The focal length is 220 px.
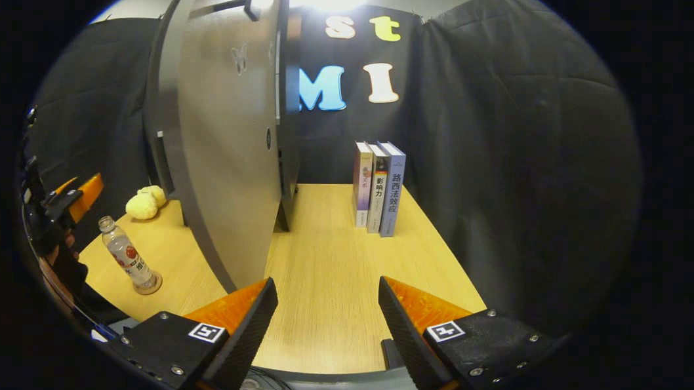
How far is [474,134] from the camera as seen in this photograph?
73.4 cm

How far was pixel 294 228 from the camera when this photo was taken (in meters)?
0.55

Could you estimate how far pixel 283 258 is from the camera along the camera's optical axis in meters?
0.45

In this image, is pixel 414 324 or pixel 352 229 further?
pixel 352 229

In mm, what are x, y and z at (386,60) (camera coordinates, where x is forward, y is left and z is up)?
(902, -237, 818)

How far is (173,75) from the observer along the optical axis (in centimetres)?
6.2

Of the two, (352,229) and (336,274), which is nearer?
(336,274)

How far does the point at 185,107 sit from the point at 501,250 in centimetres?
97.0

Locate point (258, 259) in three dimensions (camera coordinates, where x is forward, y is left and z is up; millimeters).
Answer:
(248, 114, -99)

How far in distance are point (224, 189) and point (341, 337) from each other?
12.48 inches

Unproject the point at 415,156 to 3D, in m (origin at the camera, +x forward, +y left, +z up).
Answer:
(0.999, -0.348, 0.216)

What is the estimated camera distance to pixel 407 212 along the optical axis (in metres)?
0.64

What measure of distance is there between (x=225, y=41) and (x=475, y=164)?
91.2cm

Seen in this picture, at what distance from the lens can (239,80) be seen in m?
0.16

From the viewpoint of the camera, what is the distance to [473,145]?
747mm

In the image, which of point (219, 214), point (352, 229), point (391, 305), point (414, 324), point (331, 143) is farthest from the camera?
point (331, 143)

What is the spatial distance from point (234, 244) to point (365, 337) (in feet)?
0.93

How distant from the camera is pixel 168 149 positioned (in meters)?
0.08

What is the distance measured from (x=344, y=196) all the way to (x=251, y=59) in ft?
1.89

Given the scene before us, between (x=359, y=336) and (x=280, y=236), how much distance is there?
34.5 centimetres

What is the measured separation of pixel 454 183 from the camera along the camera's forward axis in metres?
0.85

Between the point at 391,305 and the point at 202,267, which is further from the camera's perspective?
the point at 202,267

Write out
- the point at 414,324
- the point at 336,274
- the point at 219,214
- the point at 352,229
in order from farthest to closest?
the point at 352,229 → the point at 336,274 → the point at 219,214 → the point at 414,324
